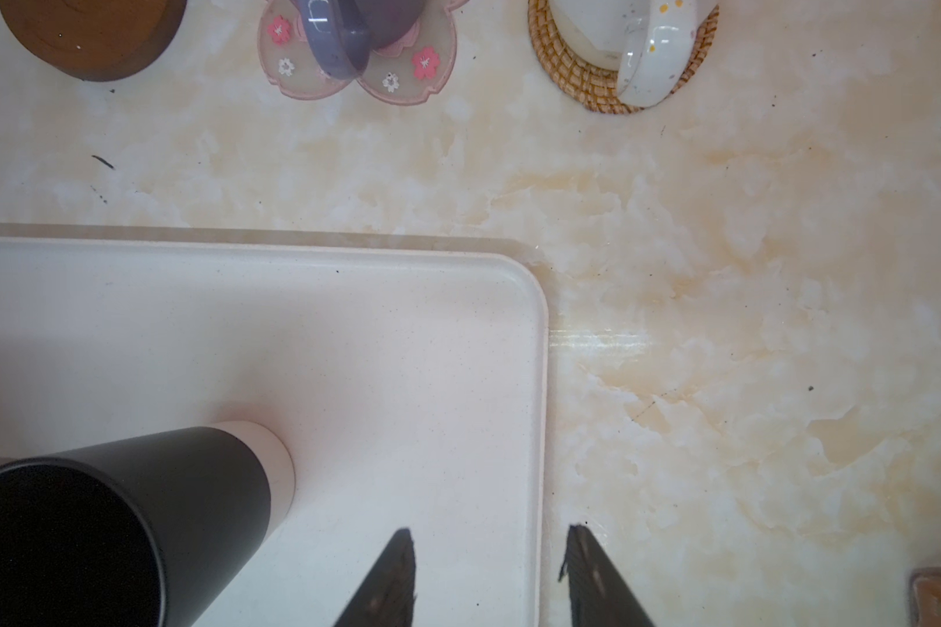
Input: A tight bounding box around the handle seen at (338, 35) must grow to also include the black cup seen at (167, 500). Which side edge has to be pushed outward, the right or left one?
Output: left
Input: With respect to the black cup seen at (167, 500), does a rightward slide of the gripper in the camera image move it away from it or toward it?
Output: away from it
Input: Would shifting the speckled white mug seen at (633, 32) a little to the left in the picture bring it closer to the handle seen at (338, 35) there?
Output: yes
